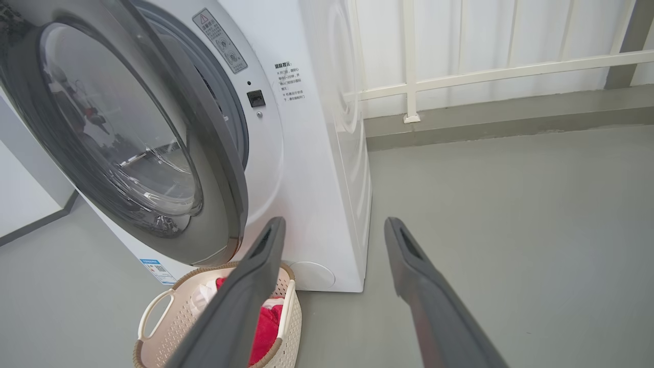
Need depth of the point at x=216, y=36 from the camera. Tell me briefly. It's about 32.7 cm away.
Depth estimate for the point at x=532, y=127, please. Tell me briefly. Looks like 98.8 cm.
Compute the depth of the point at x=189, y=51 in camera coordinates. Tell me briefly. I'd say 34.0 cm.
